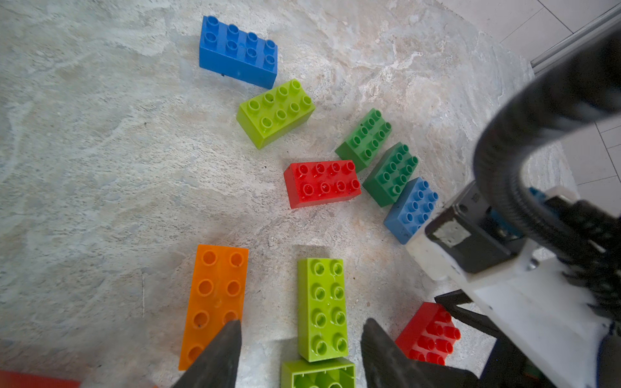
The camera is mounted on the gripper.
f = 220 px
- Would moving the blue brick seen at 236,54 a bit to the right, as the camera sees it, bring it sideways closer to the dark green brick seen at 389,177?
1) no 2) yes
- 2
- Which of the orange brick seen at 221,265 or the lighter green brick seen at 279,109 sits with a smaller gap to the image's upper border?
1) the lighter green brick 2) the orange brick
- 1
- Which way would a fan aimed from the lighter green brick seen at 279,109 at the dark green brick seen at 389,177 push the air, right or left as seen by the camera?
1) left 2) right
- 2
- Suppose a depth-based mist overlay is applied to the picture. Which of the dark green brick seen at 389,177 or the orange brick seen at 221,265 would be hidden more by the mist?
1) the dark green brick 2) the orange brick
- 1
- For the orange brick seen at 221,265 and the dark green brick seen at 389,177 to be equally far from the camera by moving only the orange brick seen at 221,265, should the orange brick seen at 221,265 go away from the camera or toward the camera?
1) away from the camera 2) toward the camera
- 1
